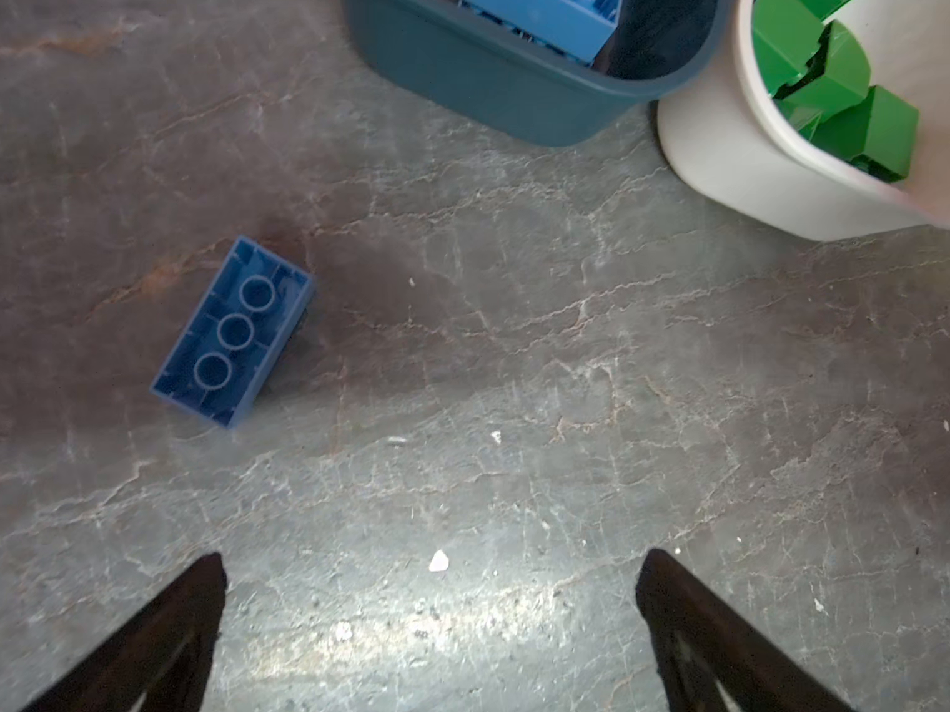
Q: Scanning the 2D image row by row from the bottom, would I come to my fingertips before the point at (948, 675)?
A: No
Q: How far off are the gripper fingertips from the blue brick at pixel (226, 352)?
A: About 11.3 cm
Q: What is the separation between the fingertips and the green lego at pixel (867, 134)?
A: About 29.9 cm
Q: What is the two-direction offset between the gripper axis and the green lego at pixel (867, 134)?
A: Right by 23.0 cm; up by 7.7 cm
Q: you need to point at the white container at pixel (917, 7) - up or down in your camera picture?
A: Up
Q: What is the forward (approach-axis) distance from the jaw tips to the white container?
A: About 24.1 cm
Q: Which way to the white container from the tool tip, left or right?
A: Right
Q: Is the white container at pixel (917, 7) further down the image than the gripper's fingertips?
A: No
